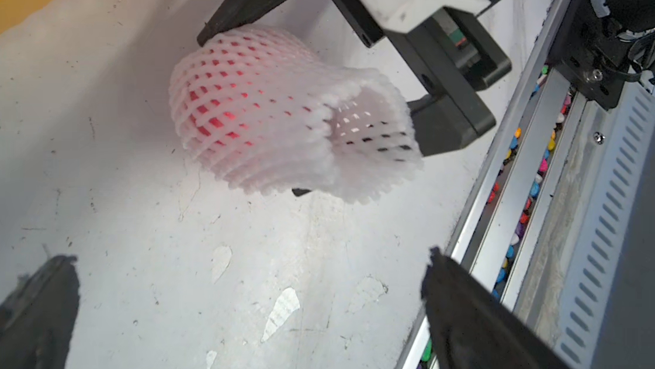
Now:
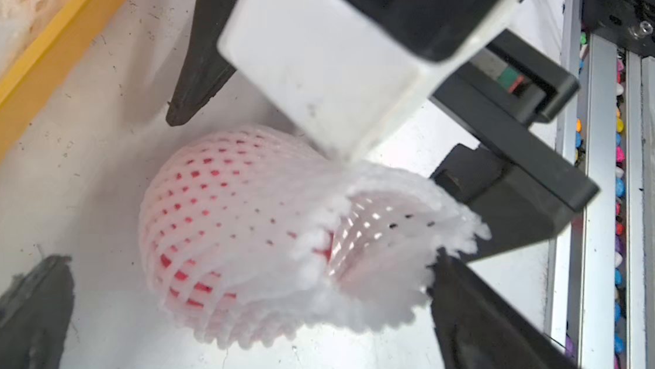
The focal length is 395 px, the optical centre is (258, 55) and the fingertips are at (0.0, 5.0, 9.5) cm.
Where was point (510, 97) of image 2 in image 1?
[454, 49]
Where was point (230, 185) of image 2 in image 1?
[263, 60]
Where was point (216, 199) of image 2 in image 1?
[250, 65]
